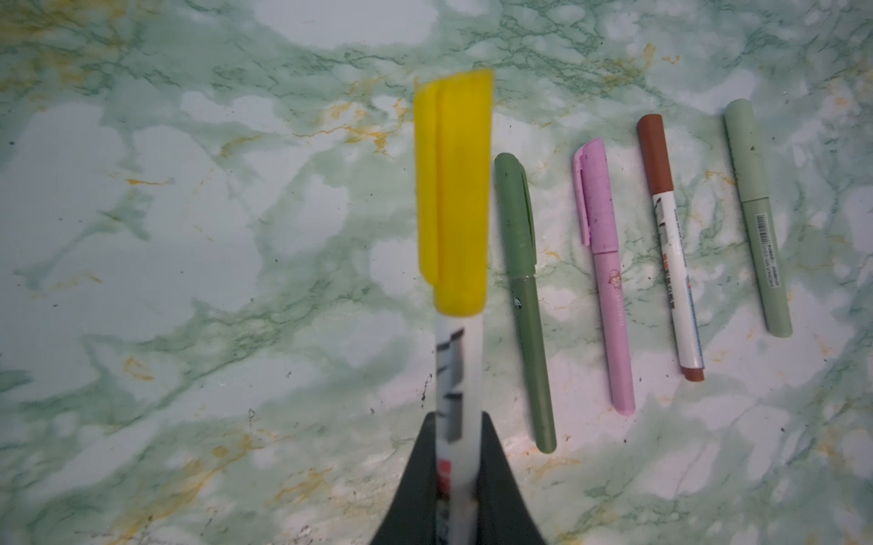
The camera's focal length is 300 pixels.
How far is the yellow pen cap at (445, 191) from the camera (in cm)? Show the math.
Actual size: about 1.3 cm
Edges: (416, 191), (488, 193)
Size in the image = sqrt((488 - 416)^2 + (193 - 191)^2) = 72 px
Distance from the camera = focal length * actual size / size in the image = 300 * 1.3 / 72 = 5.4 cm
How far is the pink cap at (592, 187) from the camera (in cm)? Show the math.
Actual size: about 5.5 cm
Edges: (586, 144), (602, 252)
Size in the image = sqrt((602 - 586)^2 + (252 - 144)^2) = 109 px
Distance from the camera = focal length * actual size / size in the image = 300 * 5.5 / 109 = 15.1 cm
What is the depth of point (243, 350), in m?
0.131
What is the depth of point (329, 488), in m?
0.134
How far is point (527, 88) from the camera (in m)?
0.168
